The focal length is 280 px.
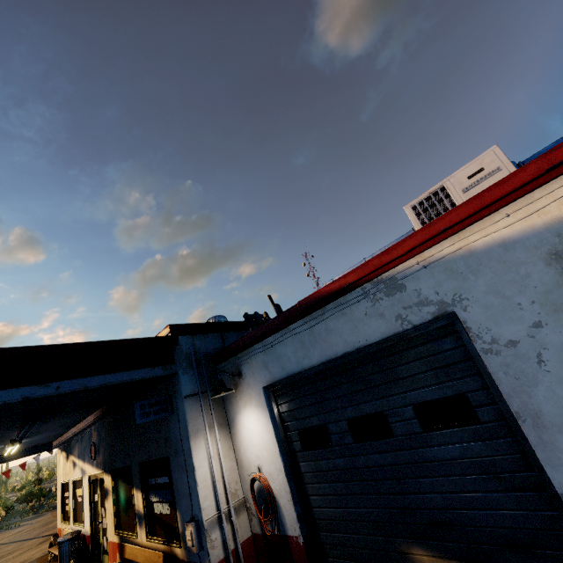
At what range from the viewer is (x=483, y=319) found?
307cm

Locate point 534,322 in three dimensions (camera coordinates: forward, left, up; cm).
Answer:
(279, -251, -41)

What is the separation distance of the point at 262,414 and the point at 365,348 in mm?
2536

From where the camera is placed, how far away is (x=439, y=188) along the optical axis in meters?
4.33

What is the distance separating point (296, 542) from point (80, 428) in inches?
365

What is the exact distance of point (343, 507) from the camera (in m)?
4.26

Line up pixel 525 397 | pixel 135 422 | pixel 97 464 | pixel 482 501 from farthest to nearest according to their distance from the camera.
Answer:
pixel 97 464 > pixel 135 422 > pixel 482 501 > pixel 525 397

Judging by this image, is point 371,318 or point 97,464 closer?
point 371,318

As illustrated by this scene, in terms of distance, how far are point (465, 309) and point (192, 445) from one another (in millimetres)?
5214

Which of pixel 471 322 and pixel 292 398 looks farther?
pixel 292 398

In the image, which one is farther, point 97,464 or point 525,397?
point 97,464

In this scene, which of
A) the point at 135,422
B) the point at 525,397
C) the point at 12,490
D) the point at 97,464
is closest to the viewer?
the point at 525,397

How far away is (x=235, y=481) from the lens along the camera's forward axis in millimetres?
5598

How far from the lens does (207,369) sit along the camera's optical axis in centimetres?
633

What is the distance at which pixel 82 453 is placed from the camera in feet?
34.8

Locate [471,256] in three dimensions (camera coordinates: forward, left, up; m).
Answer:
(3.19, -2.15, 0.28)

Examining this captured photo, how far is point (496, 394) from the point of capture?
9.99 feet

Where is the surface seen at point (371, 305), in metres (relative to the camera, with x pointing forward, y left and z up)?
(3.98, -1.27, -0.34)

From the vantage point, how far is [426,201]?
446 centimetres

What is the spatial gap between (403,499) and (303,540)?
6.49ft

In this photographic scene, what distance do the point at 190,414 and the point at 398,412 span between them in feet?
13.0

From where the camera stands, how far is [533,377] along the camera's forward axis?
9.08 feet

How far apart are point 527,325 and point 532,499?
69.3 inches
